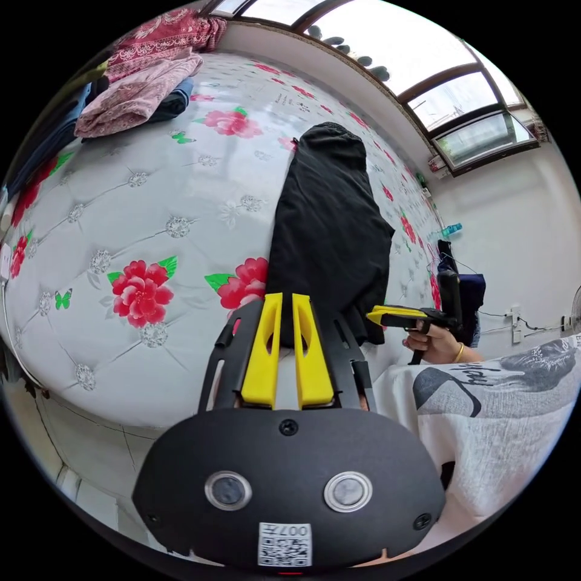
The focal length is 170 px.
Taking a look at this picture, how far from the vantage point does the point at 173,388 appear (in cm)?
14.4

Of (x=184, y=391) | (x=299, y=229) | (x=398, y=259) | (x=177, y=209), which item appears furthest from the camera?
(x=398, y=259)

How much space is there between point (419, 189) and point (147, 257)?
1911 millimetres

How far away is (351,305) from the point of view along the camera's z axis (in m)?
0.29

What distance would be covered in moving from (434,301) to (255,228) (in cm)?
82.2

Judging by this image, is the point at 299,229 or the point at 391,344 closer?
the point at 299,229

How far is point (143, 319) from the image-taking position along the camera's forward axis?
144mm

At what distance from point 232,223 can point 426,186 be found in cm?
231.9

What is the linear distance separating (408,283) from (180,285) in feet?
1.92

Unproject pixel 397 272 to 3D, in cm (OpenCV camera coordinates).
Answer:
(30.5, -6.8, 43.7)

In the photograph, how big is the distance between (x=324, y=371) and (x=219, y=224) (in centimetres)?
22.2

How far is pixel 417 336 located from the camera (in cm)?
24.9

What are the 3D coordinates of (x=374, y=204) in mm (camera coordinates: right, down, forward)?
(231, -256, 410)

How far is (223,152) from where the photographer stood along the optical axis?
0.742ft

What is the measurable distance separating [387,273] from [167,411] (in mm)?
472

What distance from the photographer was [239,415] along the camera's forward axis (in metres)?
0.05

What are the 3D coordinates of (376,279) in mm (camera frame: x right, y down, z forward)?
(180, -35, 338)

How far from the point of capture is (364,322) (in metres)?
0.30

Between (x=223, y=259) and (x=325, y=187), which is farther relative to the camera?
(x=325, y=187)

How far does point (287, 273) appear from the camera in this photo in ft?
0.81

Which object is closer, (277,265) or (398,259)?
(277,265)

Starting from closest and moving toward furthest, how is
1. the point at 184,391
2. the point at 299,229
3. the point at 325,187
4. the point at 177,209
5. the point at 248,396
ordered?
the point at 248,396
the point at 184,391
the point at 177,209
the point at 299,229
the point at 325,187

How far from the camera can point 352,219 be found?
1.131 ft
